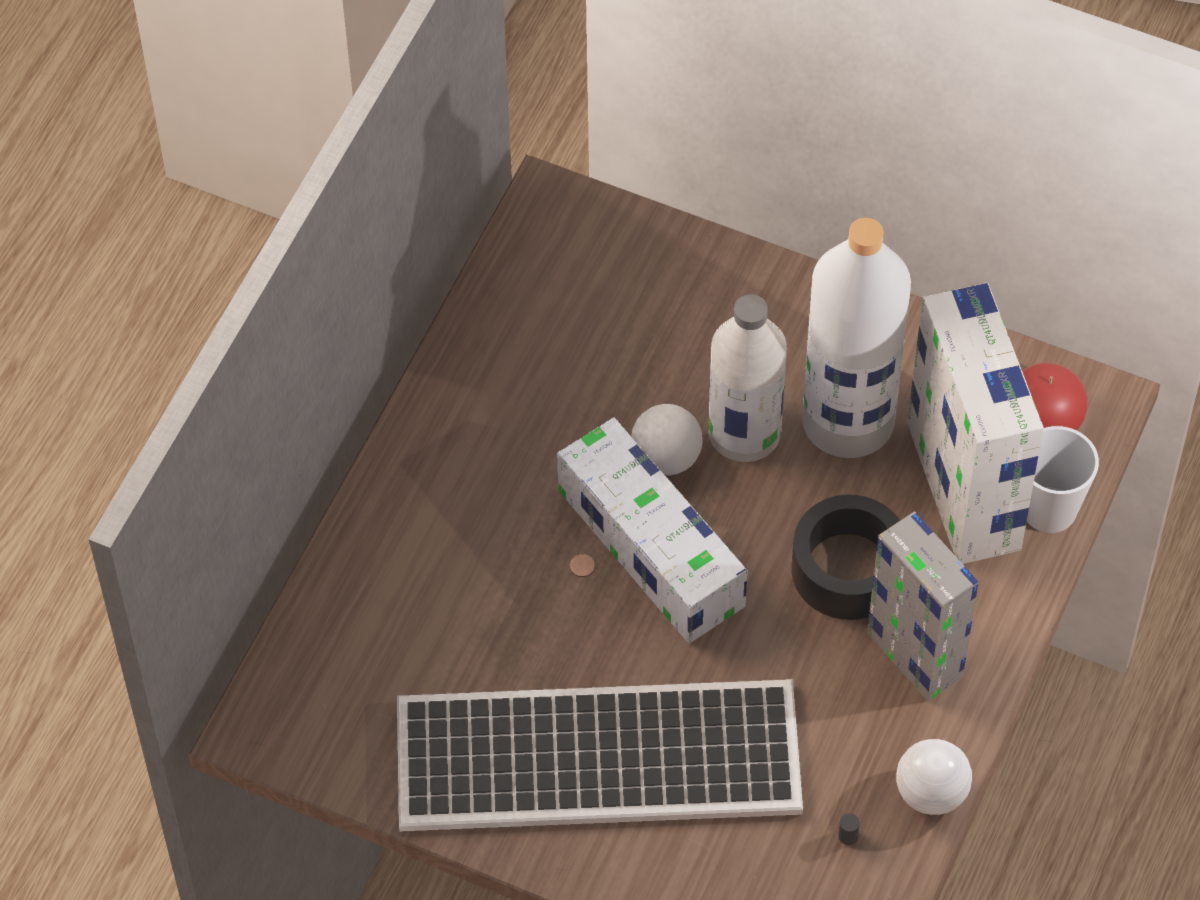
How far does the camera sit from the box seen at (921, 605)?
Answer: around 3.21 metres
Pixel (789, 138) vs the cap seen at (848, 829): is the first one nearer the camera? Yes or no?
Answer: no
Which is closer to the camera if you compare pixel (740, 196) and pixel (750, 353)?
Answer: pixel (750, 353)
